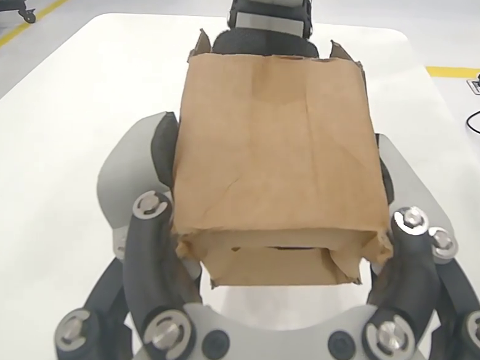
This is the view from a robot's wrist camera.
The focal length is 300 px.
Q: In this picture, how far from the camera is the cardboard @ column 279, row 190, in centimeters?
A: Its depth is about 9.0 centimeters.
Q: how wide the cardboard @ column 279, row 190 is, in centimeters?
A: I'd say 6.8 centimeters.
